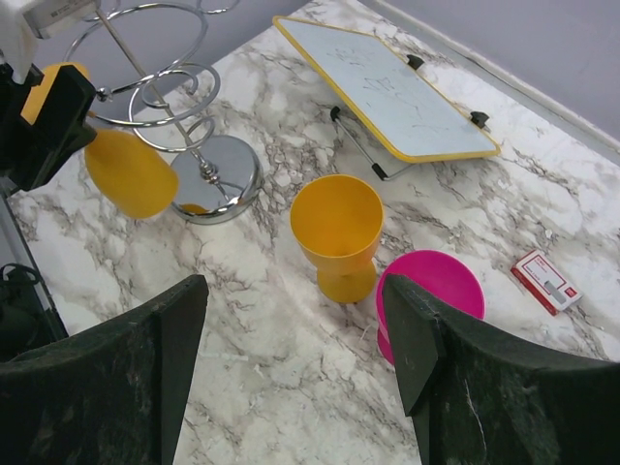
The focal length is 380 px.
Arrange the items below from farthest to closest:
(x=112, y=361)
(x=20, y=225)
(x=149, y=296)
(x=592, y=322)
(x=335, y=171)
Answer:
(x=20, y=225) > (x=335, y=171) > (x=149, y=296) > (x=592, y=322) > (x=112, y=361)

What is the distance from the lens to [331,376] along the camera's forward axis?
0.44 metres

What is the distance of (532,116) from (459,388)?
0.59m

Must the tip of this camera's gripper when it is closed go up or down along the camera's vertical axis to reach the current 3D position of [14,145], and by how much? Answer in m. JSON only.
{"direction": "up", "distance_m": 0.078}

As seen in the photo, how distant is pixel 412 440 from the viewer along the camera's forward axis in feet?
1.30

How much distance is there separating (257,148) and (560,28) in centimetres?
44.2

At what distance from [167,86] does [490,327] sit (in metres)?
0.73

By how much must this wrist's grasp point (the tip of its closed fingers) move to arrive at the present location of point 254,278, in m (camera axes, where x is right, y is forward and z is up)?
(-0.068, 0.350, -0.039)

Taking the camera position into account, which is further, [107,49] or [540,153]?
[107,49]

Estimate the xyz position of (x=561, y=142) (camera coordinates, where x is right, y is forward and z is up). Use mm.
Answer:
(348, 527, 128)

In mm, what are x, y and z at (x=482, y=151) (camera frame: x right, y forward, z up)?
(213, 472, 103)

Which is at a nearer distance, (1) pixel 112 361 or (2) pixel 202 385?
(1) pixel 112 361

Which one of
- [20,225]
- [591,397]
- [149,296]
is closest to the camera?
[591,397]

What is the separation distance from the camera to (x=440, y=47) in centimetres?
63.7

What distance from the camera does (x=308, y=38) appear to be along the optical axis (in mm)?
505

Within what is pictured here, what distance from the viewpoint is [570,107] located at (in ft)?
1.79

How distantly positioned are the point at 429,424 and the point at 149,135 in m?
0.65

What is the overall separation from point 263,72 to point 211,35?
133 millimetres

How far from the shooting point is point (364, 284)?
0.47 meters

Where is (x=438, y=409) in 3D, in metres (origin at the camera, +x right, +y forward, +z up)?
(0.030, 0.090, -0.041)

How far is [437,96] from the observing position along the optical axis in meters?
0.55

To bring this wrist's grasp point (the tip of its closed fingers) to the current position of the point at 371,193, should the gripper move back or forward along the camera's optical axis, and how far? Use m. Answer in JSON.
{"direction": "forward", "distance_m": 0.197}

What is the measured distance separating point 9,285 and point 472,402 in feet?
2.10

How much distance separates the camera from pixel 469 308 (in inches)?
11.77

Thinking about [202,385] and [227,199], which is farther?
[227,199]

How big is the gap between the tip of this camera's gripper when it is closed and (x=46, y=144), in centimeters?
22.2

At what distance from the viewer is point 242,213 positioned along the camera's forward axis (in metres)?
0.54
